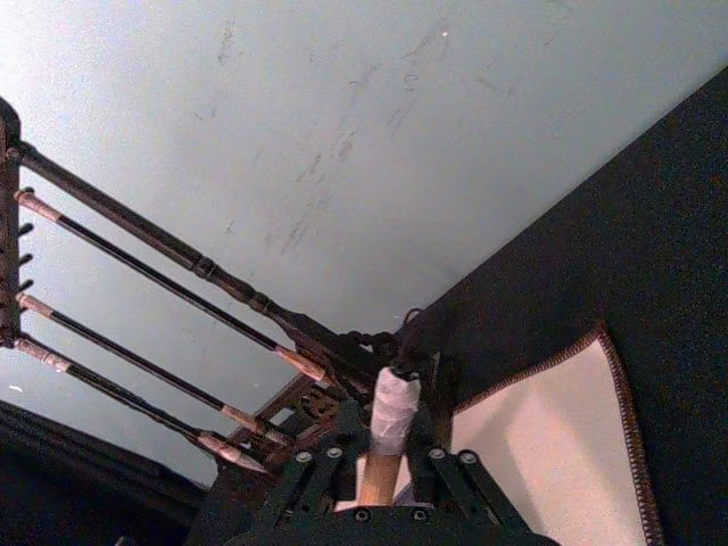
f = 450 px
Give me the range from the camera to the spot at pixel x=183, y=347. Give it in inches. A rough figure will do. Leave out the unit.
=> 26
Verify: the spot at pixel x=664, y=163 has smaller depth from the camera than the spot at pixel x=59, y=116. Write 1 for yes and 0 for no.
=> 1
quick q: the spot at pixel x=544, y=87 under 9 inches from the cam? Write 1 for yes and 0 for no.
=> 0
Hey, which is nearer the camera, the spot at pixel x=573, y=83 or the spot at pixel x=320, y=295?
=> spot at pixel x=573, y=83
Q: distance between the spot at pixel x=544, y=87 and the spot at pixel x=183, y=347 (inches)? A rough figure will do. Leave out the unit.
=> 23
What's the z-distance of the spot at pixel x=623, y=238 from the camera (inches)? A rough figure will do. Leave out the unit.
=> 11
